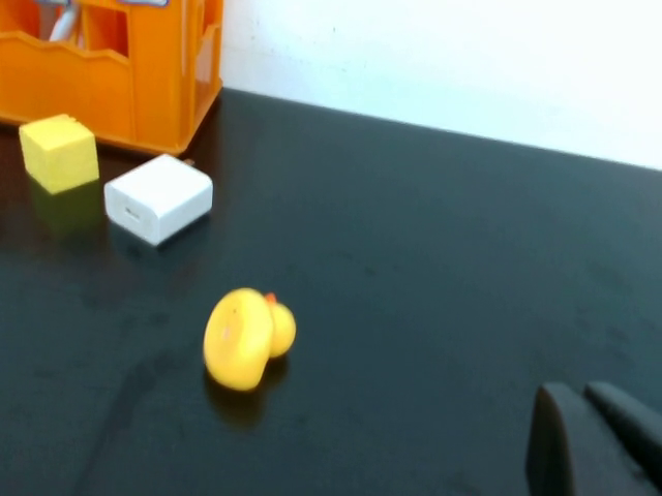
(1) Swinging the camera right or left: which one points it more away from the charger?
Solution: right
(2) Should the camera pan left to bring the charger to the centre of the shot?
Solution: yes
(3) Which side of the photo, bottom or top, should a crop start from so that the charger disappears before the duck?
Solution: top
